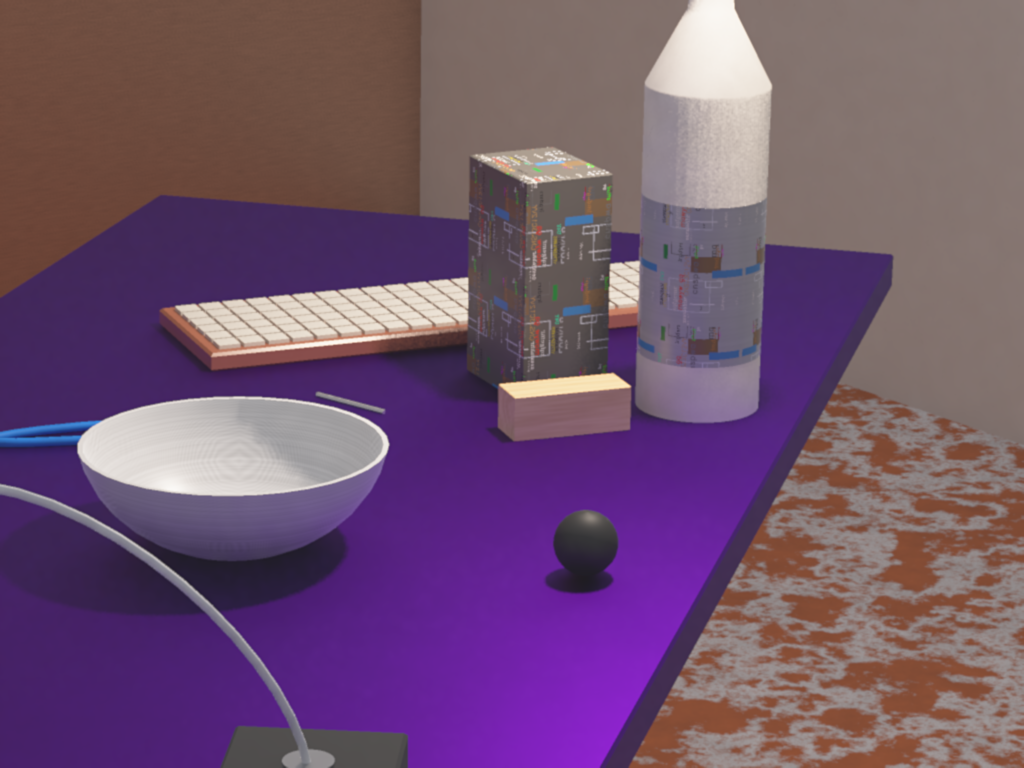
(1) Depth of the ball located at (585,542) from the viewer, in feet?
Solution: Maybe 6.1 feet.
(2) Depth of the block located at (564,407) from the viewer, in feet?
Solution: Maybe 7.0 feet.
(3) Depth of the spot at pixel (454,251) from the viewer, in feet?
Solution: Maybe 8.6 feet.
(4) Depth of the box located at (538,266) from the viewer, in feet?
Solution: Maybe 7.2 feet.
(5) Depth of the bowl located at (233,464) from the viewer, in feet?
Solution: Maybe 6.6 feet.
